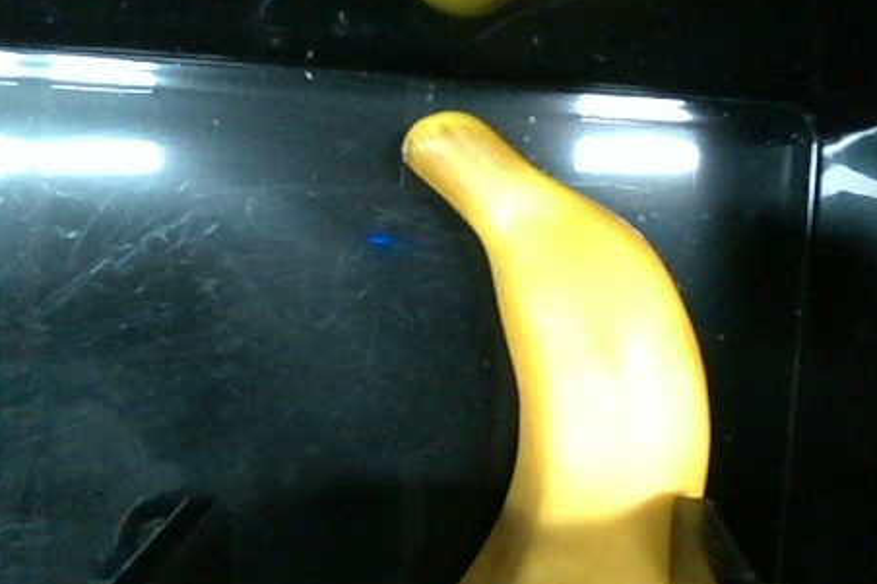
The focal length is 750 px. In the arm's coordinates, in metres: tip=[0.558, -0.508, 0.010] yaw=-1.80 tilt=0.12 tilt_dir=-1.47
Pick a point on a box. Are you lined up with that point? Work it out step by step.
Box: pixel (103, 295)
Going straight down, the gripper lands at: (447, 524)
Gap right in the picture ≈ -0.075 m
Gap up in the picture ≈ 0.056 m
Picture right, in the arm's axes = (cos(yaw), sin(yaw)) = (cos(-1.80), sin(-1.80)) = (-0.227, -0.974)
Picture up, in the arm's axes = (-sin(yaw), cos(yaw)) = (0.974, -0.227)
Move = gap right × picture right + gap up × picture up = -0.075 × (-0.227, -0.974) + 0.056 × (0.974, -0.227) = (0.072, 0.060) m
Target = tip + move = (0.558, -0.508) + (0.072, 0.060) = (0.630, -0.448) m
Length of the move = √(0.072² + 0.060²) = 0.094 m
Lined up (within 0.02 m)? 0.094 ≥ 0.02, so no
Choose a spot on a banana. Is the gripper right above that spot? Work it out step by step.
Banana: pixel (581, 532)
Going straight down, the gripper lands at: (447, 524)
Gap right in the picture ≈ 0.026 m
Gap up in the picture ≈ 0.009 m
Picture right, in the arm's axes = (cos(yaw), sin(yaw)) = (cos(-1.80), sin(-1.80)) = (-0.227, -0.974)
Picture up, in the arm's axes = (-sin(yaw), cos(yaw)) = (0.974, -0.227)
Move = gap right × picture right + gap up × picture up = 0.026 × (-0.227, -0.974) + 0.009 × (0.974, -0.227) = (0.003, -0.027) m
Target = tip + move = (0.558, -0.508) + (0.003, -0.027) = (0.561, -0.535) m
Length of the move = √(0.003² + (-0.027)²) = 0.027 m
Lined up (within 0.02 m)? 0.027 ≥ 0.02, so no
